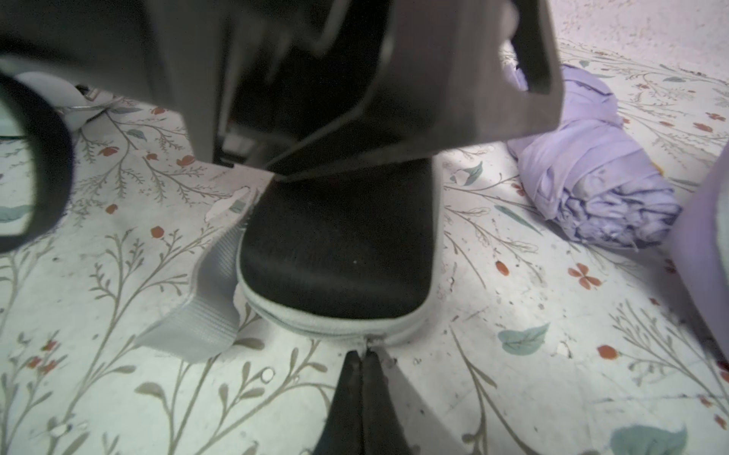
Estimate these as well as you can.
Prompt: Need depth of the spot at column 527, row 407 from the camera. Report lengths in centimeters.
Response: 9.5 cm, roughly.

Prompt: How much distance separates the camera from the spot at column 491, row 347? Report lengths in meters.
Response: About 0.108 m from the camera.

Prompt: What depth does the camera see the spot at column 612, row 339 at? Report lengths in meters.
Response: About 0.112 m from the camera.

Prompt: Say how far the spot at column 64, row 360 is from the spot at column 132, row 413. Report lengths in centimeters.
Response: About 3.8 cm, straight-line.

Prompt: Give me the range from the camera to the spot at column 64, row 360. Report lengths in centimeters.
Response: Approximately 9.8 cm.

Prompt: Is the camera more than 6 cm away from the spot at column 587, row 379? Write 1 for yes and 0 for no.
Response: 1

